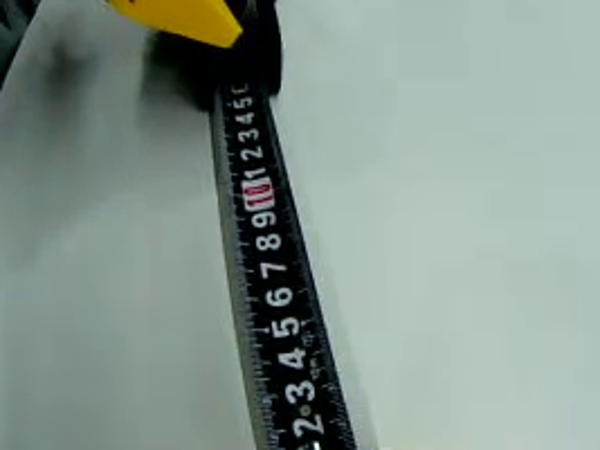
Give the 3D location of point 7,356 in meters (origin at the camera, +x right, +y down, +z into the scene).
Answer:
(-0.111, 0.049, 0.151)

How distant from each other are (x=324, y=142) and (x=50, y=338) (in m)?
0.131

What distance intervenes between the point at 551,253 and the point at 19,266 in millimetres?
207

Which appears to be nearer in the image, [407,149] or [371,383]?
[371,383]

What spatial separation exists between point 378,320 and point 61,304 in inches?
4.53

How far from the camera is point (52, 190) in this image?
193 mm

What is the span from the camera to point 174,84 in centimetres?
22.2

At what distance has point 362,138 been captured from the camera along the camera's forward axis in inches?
7.50

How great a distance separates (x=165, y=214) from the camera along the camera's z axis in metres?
0.178

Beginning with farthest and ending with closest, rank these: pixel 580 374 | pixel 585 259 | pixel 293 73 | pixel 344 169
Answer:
pixel 293 73 > pixel 344 169 > pixel 585 259 > pixel 580 374

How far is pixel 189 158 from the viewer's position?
193mm

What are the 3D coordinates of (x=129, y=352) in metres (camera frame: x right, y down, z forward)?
(-0.057, 0.042, 0.149)

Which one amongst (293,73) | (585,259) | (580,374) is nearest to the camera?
(580,374)

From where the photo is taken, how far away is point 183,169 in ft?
0.624

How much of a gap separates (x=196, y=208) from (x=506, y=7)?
210mm

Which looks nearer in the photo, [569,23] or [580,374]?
[580,374]

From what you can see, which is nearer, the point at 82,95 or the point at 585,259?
the point at 585,259

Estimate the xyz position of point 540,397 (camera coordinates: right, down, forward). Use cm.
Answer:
(7.5, 5.3, 12.8)

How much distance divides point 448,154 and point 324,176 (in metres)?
0.051

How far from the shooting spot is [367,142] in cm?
18.9

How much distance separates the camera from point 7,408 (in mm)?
140

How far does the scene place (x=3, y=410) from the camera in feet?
0.456

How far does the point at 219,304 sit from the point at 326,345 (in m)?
0.043
